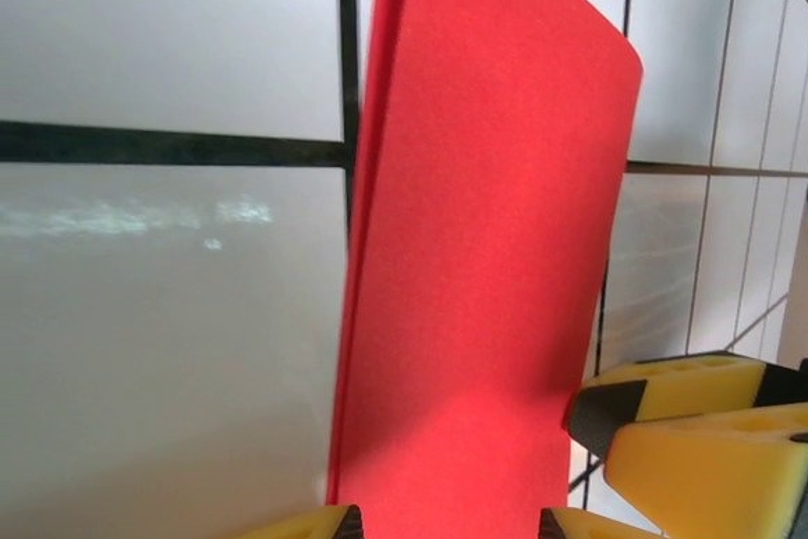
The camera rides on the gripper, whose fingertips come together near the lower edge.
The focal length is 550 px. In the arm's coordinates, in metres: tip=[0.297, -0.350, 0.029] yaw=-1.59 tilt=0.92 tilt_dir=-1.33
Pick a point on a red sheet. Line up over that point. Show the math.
Red sheet: pixel (499, 98)
Going straight down, the gripper lands at: (375, 495)
Error right in the picture ≈ 0.036 m
Error up in the picture ≈ 0.075 m
Picture right, in the arm's axes = (cos(yaw), sin(yaw)) = (cos(-1.59), sin(-1.59)) = (-0.019, -1.000)
Picture up, in the arm's axes = (-sin(yaw), cos(yaw)) = (1.000, -0.019)
Move = error right × picture right + error up × picture up = 0.036 × (-0.019, -1.000) + 0.075 × (1.000, -0.019) = (0.074, -0.037) m
Goal = tip + move = (0.297, -0.350) + (0.074, -0.037) = (0.371, -0.387) m
Distance to move = √(0.074² + (-0.037)²) = 0.083 m
Lined up already (within 0.02 m)? 0.083 ≥ 0.02, so no
